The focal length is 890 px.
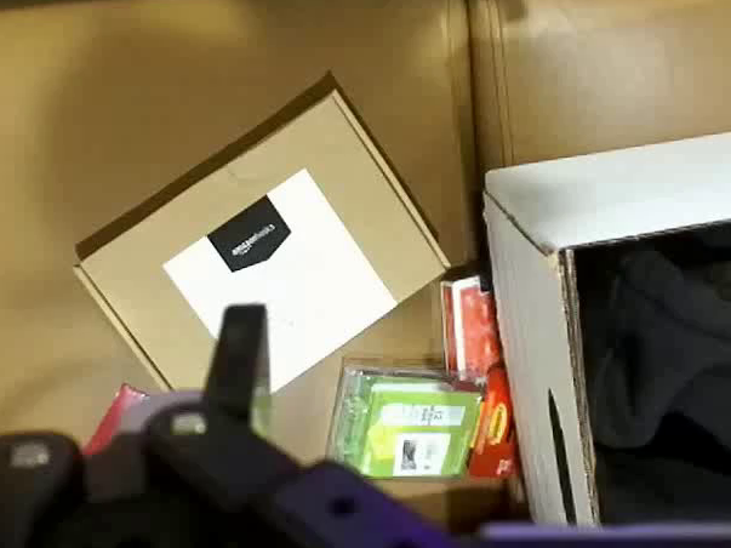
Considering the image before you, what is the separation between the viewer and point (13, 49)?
25.80 inches

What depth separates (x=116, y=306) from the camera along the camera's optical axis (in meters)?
0.64

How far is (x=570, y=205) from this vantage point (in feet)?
1.85

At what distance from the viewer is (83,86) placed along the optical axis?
2.173 ft

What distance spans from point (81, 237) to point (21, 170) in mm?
67

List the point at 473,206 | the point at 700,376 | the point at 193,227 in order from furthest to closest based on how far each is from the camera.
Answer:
the point at 473,206 > the point at 193,227 > the point at 700,376

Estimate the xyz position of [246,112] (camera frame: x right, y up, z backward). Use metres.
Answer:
(-0.092, 0.125, -0.680)

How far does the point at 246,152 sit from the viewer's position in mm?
654

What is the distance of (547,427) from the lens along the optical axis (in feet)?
1.92

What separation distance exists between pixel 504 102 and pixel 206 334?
1.004ft

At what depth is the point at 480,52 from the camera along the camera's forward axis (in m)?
0.73

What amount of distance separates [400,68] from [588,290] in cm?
26.0

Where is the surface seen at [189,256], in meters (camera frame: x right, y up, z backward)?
(-0.129, 0.013, -0.649)

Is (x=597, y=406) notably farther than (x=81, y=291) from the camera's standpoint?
No

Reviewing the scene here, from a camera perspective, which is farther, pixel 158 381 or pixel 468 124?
pixel 468 124

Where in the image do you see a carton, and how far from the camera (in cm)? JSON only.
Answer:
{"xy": [270, 256], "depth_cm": 66.1}

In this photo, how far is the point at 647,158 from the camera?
0.68 meters
